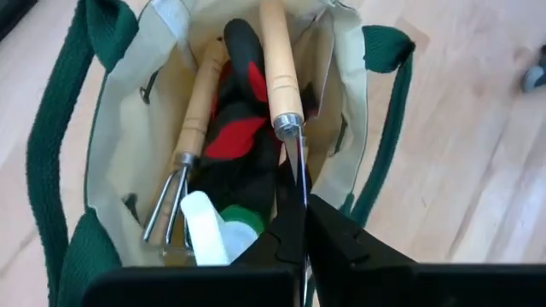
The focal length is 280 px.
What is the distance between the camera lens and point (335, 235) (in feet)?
0.232

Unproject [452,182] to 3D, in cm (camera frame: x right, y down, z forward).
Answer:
(20.8, 3.1, 32.2)

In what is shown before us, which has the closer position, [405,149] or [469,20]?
[405,149]

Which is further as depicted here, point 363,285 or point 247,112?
point 247,112

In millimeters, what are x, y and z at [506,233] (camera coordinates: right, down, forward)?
(280, 93, 331)

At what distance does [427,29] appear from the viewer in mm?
334

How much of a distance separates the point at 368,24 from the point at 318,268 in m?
0.315

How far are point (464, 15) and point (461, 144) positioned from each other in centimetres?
16.7

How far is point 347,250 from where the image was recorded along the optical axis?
63mm

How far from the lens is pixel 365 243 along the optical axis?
6.6 cm

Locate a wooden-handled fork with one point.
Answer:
(189, 145)

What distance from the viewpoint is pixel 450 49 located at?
33.8cm

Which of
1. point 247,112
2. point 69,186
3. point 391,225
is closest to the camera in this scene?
point 247,112

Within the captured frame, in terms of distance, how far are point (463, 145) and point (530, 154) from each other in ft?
0.334

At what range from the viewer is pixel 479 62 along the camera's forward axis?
1.133ft

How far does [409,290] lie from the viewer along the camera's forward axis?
0.120 feet

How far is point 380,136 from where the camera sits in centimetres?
30.8

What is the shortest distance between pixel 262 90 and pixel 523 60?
0.419m
